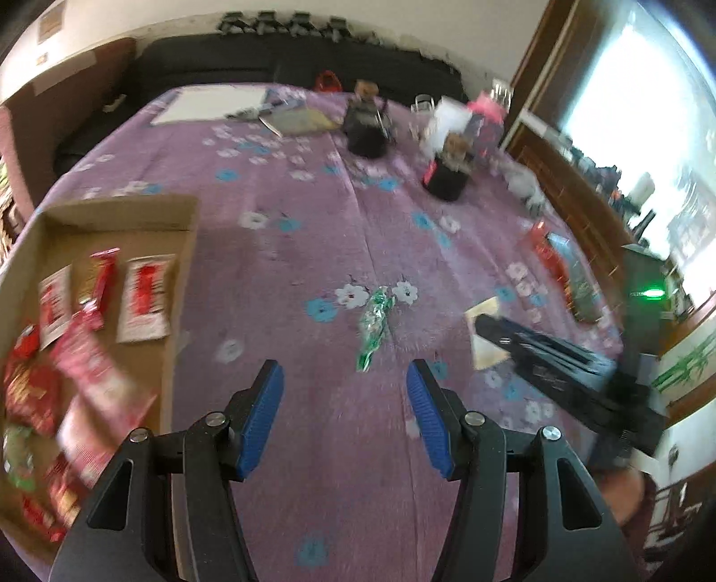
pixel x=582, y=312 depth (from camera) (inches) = 11.8
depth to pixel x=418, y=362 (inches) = 4.4
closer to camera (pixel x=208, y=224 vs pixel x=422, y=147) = pixel x=208, y=224
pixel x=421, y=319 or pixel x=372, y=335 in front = pixel x=372, y=335
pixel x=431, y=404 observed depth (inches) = 3.4
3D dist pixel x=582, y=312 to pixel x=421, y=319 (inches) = 11.7
